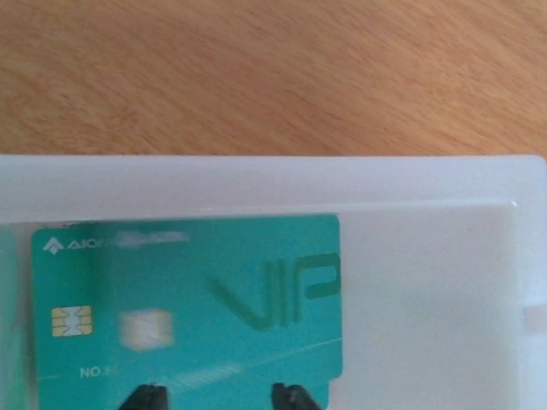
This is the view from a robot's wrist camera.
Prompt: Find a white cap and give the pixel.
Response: This photo doesn't show any white cap.

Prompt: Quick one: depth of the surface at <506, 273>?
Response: From the viewpoint of this photo, the surface at <506, 273> is 11.5cm away.

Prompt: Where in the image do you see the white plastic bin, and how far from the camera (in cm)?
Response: <434, 198>, 10.6cm

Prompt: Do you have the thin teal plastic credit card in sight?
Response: Yes.

